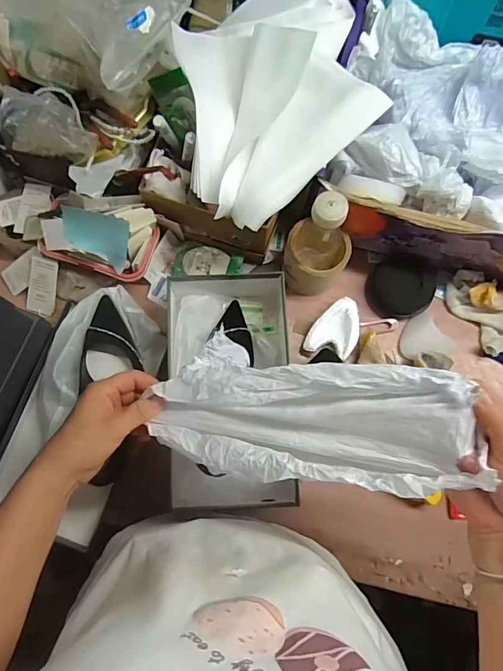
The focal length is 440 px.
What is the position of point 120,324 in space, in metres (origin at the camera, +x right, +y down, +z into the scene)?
(-0.184, -0.016, 0.606)

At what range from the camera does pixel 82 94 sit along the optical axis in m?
0.65

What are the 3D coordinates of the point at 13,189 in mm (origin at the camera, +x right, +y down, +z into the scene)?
(-375, -230, 680)

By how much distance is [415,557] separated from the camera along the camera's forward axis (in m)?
0.60

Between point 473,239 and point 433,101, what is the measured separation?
7.99 inches

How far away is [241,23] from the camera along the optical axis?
61.0 centimetres

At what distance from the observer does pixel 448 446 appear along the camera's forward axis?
33.8 centimetres

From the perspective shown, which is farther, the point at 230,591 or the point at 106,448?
the point at 106,448

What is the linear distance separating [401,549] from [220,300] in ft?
1.40

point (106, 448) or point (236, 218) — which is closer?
point (106, 448)

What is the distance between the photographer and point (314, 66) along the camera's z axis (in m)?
0.55

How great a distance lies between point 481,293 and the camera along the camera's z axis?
0.65 metres

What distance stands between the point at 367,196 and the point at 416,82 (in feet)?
0.64

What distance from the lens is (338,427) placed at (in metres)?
0.37

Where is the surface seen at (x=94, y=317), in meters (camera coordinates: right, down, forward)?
(-0.217, -0.024, 0.598)

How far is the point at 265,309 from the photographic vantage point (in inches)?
26.11

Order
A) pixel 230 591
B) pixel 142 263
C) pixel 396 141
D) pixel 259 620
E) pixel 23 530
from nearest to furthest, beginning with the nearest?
pixel 259 620, pixel 230 591, pixel 23 530, pixel 396 141, pixel 142 263

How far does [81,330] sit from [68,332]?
1.7 cm

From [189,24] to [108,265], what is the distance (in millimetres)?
374

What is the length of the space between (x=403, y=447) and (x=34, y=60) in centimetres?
67.5

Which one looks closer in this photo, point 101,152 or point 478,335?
point 101,152

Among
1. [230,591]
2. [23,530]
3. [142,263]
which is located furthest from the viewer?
[142,263]

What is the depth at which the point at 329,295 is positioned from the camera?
26.98 inches
